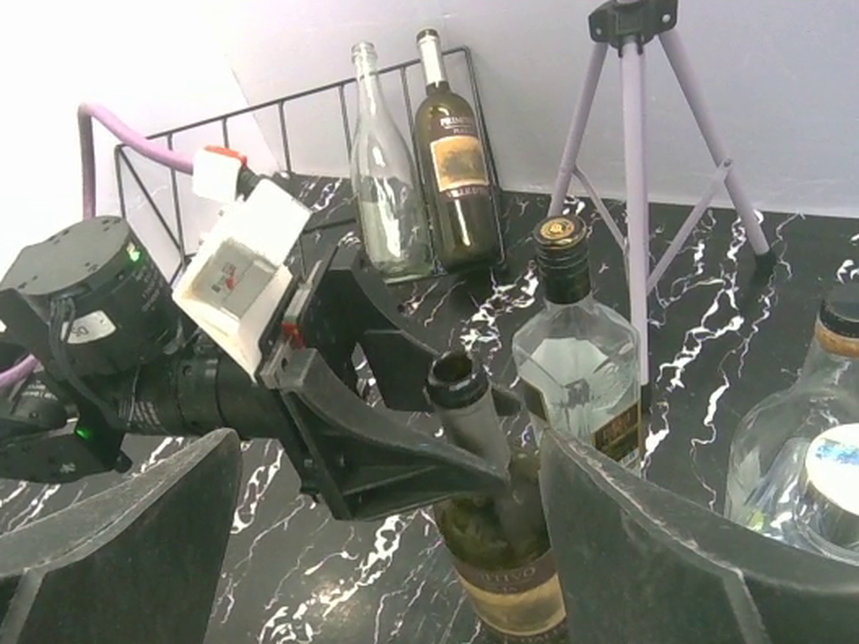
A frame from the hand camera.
Prompt: Relative to the gripper, how far over to the left or right is the black cap at (854,308)? Report lengths in m. Positive means left.
Response: -0.214

Prompt: How much reach is still needed along the approach axis to get level with the black cap at (854,308)? Report lengths in m.
Response: 0.126

